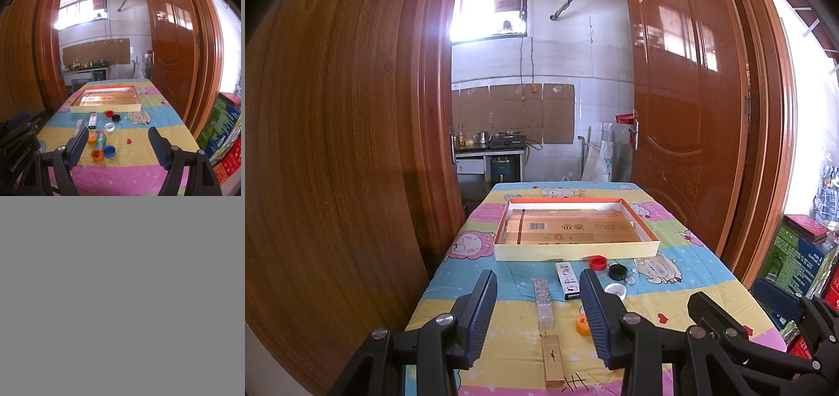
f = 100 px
What's the distance to the white box at (93,120) from the camera position?
~33 centimetres
Determine whether the orange cap at (91,139) is located at a distance greater than 60 centimetres from the camera. (yes/no)
No
Distance between the shallow cream box lid at (105,108) and the orange-capped teal tube at (99,144) please
~17 centimetres
Given 18 centimetres, is the bright cartoon cloth at (142,135) nearer the camera than that? (yes/no)
No
Distance of the orange-capped teal tube at (99,144) from the lens?
~23 centimetres
Camera-to-shallow cream box lid at (105,108) range?
~38 centimetres
